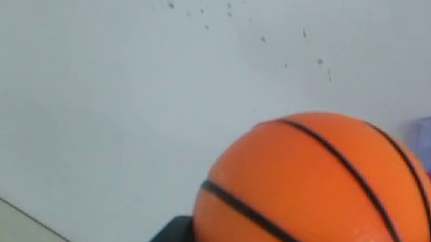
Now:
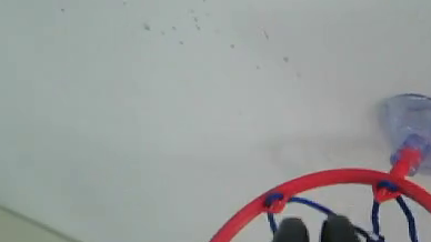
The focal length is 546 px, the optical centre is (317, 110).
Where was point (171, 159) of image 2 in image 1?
[165, 144]
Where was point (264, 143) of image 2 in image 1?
hidden
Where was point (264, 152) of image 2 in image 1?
hidden
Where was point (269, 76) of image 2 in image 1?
[296, 76]
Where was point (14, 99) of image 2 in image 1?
[1, 56]
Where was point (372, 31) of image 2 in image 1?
[423, 48]
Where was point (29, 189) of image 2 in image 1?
out of view
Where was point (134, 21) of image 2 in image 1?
out of view
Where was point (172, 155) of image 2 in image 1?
[167, 141]
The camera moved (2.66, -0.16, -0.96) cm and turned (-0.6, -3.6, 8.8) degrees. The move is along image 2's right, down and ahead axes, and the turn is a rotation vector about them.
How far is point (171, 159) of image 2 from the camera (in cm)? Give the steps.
Same point in image 1: (165, 144)
Lens distortion: small
Without the rotation = (165, 144) rotated by (0.6, 3.6, -8.8) degrees = (208, 158)
Parallax in x = 208 - 171 = 37 px
Pixels from centre = 208 - 317 = -109 px
Depth = (focal length · move right - pixels from centre · move ahead) / parallax = (546 · 2.66 - (-109) · (-0.96)) / 37 = (1452.36 - 104.64) / 37 = 1347.72 / 37 = 36.4 cm
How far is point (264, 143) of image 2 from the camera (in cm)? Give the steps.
Same point in image 1: hidden, so can't triangulate
Depth ≈ 29.4 cm
